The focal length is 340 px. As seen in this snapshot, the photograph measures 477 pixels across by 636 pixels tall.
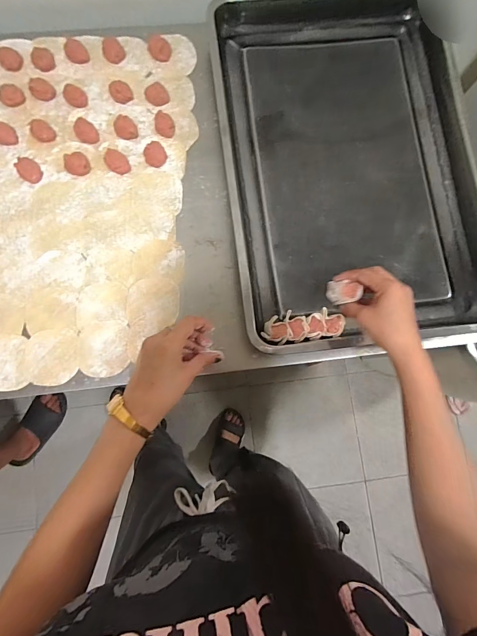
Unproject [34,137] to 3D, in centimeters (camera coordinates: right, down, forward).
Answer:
(-32.0, -28.2, 52.6)

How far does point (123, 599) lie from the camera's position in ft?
0.65

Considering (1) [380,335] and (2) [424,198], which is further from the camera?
(2) [424,198]

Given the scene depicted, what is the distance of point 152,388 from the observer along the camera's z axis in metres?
0.34

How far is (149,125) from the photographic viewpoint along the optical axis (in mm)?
550

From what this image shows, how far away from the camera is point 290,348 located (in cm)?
47.9

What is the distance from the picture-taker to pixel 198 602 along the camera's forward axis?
193mm

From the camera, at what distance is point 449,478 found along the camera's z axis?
1.098 ft

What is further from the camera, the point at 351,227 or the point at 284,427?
the point at 284,427

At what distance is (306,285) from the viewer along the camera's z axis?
0.53 m

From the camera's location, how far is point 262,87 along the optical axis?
1.923 feet

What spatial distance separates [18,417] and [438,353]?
50.74 inches

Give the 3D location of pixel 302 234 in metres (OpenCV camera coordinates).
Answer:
(0.103, -0.133, 0.550)

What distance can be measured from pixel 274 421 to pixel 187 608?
113.7 centimetres

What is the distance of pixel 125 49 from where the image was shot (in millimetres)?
570

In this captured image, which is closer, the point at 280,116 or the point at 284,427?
the point at 280,116

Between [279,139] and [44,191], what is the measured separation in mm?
385

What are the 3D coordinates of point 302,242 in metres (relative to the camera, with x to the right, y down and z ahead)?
(0.102, -0.121, 0.548)

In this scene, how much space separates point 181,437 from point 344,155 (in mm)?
1048

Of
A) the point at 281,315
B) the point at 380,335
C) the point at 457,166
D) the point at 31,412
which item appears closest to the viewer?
the point at 380,335

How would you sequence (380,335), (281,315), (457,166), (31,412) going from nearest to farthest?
(380,335) → (281,315) → (457,166) → (31,412)

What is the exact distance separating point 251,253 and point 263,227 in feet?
0.16

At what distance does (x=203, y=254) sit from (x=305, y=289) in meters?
0.17
